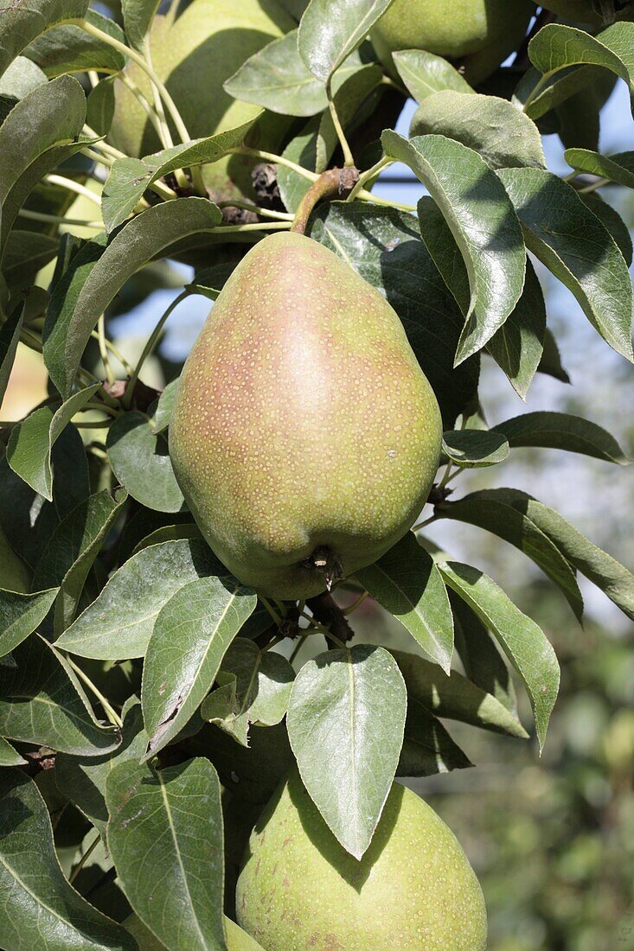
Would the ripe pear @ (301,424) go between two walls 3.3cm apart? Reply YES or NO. NO
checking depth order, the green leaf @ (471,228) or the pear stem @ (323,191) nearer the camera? the green leaf
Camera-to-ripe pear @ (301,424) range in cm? 36cm
